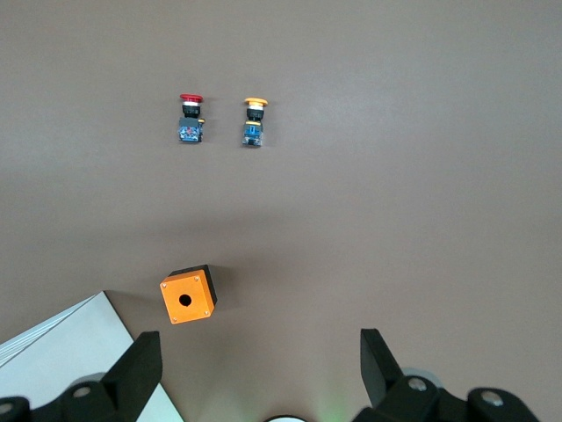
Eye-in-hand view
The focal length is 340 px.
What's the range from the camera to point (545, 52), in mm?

573 mm

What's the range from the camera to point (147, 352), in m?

0.134 m

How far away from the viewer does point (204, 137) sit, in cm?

60.4 cm

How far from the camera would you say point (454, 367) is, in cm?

67.6 cm

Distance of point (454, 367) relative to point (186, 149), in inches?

26.5 in

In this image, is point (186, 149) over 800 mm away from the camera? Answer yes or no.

No

